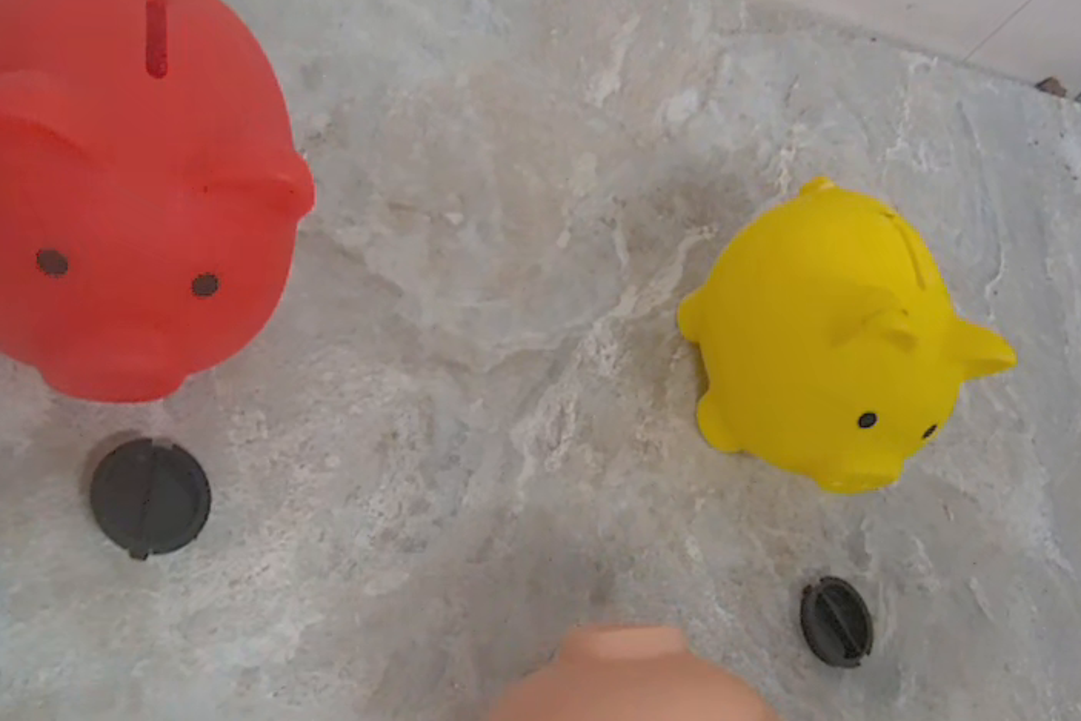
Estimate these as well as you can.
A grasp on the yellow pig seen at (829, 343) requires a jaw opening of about 0.11 m.
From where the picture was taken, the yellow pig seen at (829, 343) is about 0.39 m away.
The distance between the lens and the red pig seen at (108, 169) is 0.26 m.
